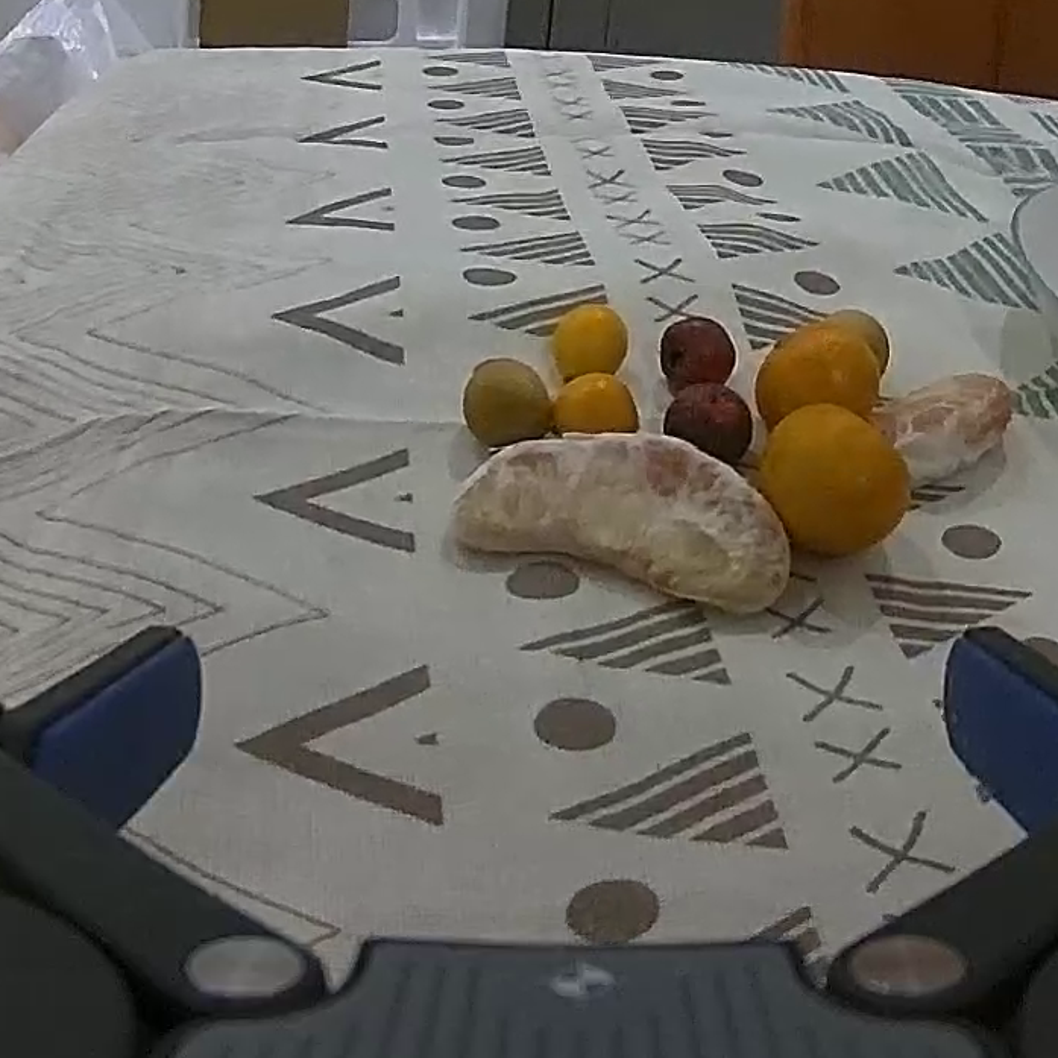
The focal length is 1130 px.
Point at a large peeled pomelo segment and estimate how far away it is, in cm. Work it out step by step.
Pixel: (629, 518)
Edge pixels: (475, 472), (790, 545)
Size in the image = √((790 - 475)² + (545 - 472)²) = 323 px
Actual size ≈ 8.4 cm
Depth = focal length · actual size / size in the image = 1130 · 8.4 / 323 = 29.4 cm
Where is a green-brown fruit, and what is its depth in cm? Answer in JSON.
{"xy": [507, 401], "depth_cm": 32.0}
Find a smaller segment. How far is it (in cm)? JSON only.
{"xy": [950, 424], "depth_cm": 32.6}
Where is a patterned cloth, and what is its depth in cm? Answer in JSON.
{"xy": [135, 328], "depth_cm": 35.4}
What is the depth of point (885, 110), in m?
0.604
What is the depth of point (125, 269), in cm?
38.5
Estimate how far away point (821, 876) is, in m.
0.214
